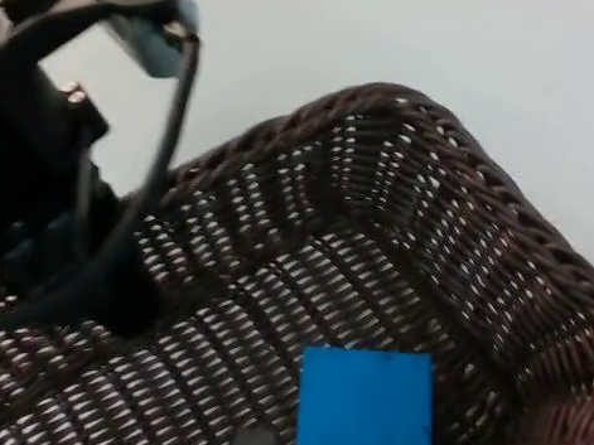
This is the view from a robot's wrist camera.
Prompt: Is the spot at pixel (259, 199) nearer to the camera than the spot at pixel (49, 211), or the other way round?
Response: Closer: the spot at pixel (49, 211)

Prompt: depth of the basket near (513, 254)
In millimetres, please.
Response: 354 mm or so.

Prompt: Work out which of the spot at pixel (578, 120) and the spot at pixel (264, 179) is closer to the camera.
Response: The spot at pixel (264, 179), it seems.

Prompt: Do you think the spot at pixel (109, 107) or the spot at pixel (502, 330) is closer to the camera?
Response: The spot at pixel (502, 330) is in front.

Prompt: How far back from the lens is the spot at pixel (493, 97) in millimetres?
Response: It's roughly 549 mm from the lens.

Prompt: How far would I have to move to get from the basket near (513, 254) to the spot at pixel (49, 211) in a straight line in millimetres?
Response: approx 203 mm

